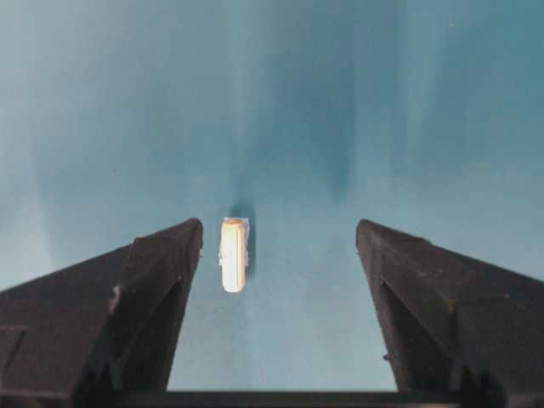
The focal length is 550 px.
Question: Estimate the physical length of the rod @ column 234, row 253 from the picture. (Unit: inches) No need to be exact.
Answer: 1

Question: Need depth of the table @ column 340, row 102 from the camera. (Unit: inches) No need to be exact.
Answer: 7

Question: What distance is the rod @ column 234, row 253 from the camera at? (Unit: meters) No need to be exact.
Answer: 0.17

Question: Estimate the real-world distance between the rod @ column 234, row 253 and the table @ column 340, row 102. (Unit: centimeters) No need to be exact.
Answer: 6

